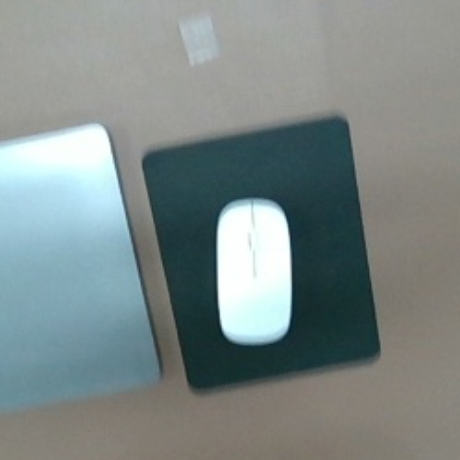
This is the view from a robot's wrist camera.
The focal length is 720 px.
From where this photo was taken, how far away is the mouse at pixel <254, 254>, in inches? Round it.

22 inches

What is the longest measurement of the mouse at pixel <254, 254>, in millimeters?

118 millimeters

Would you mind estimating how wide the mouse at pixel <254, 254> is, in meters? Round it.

0.06 meters

